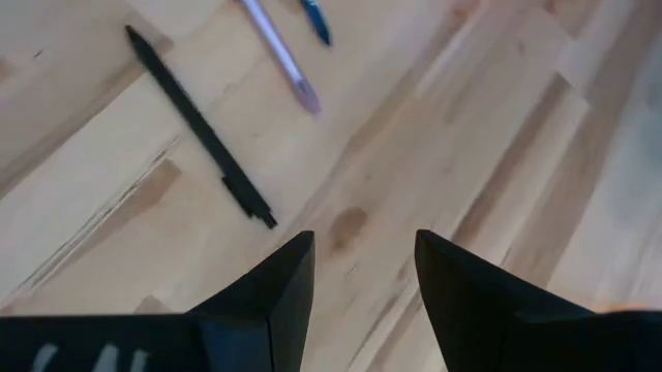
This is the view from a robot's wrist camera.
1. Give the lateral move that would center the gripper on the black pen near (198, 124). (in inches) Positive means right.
-4
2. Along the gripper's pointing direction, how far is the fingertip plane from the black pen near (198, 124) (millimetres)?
103
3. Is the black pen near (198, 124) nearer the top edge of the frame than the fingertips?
yes
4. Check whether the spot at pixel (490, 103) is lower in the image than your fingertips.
no
